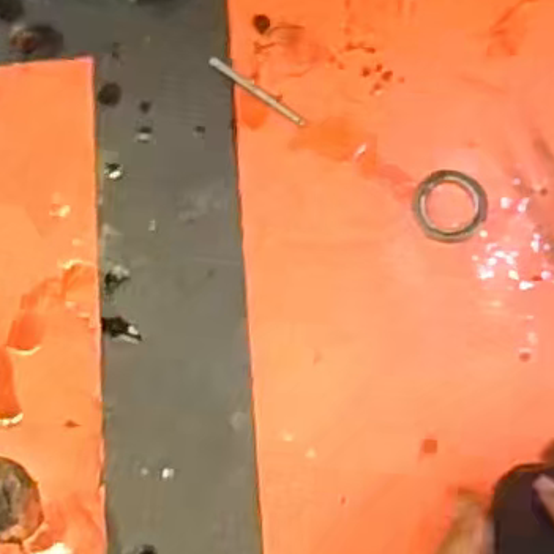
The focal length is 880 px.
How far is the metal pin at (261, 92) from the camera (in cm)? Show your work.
Opposite edges: (209, 60), (303, 125)
Physical size ≈ 8.1 cm
Apparent size = √((303 − 209)² + (125 − 60)²) = 114 px
Depth = focal length × physical size / apparent size = 880 × 8.1 / 114 = 62.5 cm
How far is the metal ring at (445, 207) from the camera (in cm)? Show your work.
Opposite edges: (411, 207), (488, 207)
Physical size ≈ 5.2 cm
Apparent size = 488 − 411 = 77 px
Depth = focal length × physical size / apparent size = 880 × 5.2 / 77 = 59.4 cm
